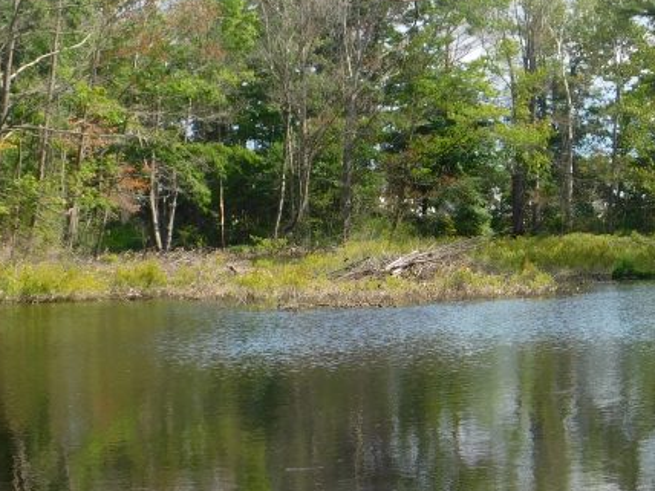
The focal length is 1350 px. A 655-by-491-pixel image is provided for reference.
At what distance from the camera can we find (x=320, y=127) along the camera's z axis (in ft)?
146

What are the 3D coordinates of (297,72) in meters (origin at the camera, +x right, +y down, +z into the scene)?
(-0.97, -5.60, 44.74)

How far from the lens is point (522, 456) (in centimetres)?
1177

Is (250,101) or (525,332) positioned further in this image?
(250,101)

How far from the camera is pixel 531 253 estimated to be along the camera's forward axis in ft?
130

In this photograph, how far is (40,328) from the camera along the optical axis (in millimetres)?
24007

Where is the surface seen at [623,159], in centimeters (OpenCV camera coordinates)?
(1153, -331, 5300)

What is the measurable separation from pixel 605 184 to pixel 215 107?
15970 mm

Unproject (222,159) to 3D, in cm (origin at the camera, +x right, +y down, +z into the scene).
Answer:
(-369, -298, 4804)

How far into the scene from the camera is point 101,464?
11.7 meters

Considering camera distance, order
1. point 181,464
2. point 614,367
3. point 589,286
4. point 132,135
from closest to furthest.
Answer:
point 181,464, point 614,367, point 589,286, point 132,135

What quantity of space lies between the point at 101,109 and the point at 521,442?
30.2m

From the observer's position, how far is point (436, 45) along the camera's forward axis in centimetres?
4831

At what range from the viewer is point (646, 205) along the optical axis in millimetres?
52355

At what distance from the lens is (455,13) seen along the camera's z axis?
157ft

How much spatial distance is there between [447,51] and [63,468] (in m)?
39.2

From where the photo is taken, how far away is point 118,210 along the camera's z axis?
47429 millimetres

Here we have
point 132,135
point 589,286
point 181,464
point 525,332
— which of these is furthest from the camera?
point 132,135

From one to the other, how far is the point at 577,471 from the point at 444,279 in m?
18.9

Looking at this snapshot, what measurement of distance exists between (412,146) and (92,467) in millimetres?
38044

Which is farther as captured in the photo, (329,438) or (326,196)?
(326,196)

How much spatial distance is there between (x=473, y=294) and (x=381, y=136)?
21.1 m

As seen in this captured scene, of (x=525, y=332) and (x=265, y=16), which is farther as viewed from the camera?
(x=265, y=16)
